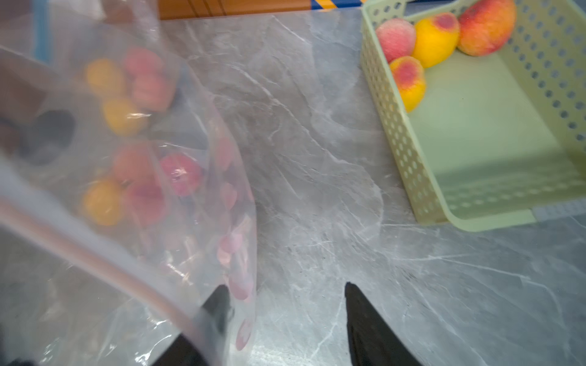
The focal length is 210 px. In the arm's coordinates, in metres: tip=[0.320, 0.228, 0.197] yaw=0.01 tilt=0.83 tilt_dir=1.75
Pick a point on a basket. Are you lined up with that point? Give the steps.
Basket: at (489, 145)
Going straight down, the gripper lands at: (313, 272)
Error right in the image: about 0.237 m
Error up in the image: about 0.149 m
Image right, in the arm's axes = (cos(yaw), sin(yaw)) = (cos(0.01), sin(0.01)) = (1.000, 0.010)
Image up, in the arm's axes = (-sin(yaw), cos(yaw)) = (-0.010, 1.000)
Move = error right * image right + error up * image up = 0.237 * (1.000, 0.010) + 0.149 * (-0.010, 1.000) = (0.236, 0.151) m
New position = tip + move = (0.320, 0.228) + (0.236, 0.151) = (0.556, 0.379) m
Distance to move = sqrt(0.236^2 + 0.151^2) = 0.280 m
Lined up (within 0.02 m)? 0.280 >= 0.02, so no
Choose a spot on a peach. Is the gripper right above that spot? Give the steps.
Peach: at (487, 22)
Going straight down, the gripper lands at: (313, 272)
Error right in the image: about 0.246 m
Error up in the image: about 0.294 m
Image right, in the arm's axes = (cos(yaw), sin(yaw)) = (cos(0.01), sin(0.01)) = (1.000, 0.010)
Image up, in the arm's axes = (-sin(yaw), cos(yaw)) = (-0.010, 1.000)
Move = error right * image right + error up * image up = 0.246 * (1.000, 0.010) + 0.294 * (-0.010, 1.000) = (0.243, 0.296) m
New position = tip + move = (0.320, 0.228) + (0.243, 0.296) = (0.563, 0.524) m
Distance to move = sqrt(0.243^2 + 0.296^2) = 0.383 m
Lined up (within 0.02 m)? 0.383 >= 0.02, so no
